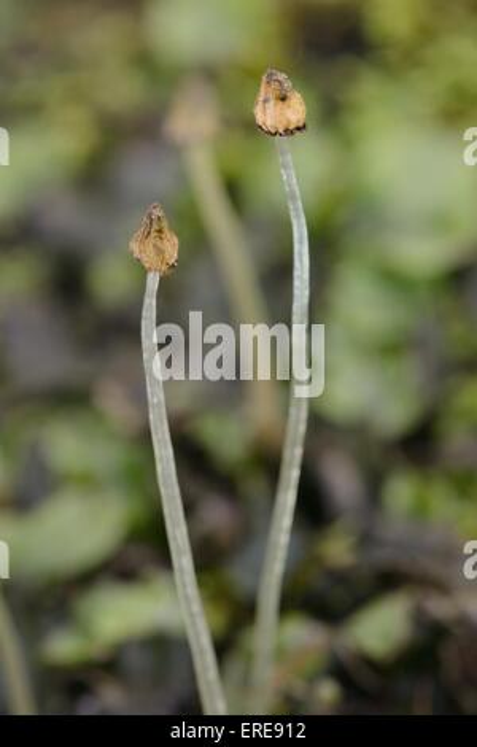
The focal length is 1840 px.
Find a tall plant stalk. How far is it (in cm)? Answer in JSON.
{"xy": [294, 404], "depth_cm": 18.9}
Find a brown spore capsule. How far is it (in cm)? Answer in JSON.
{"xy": [155, 242], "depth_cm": 17.7}
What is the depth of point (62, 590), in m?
0.227
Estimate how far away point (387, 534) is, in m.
0.225
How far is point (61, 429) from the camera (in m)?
0.251
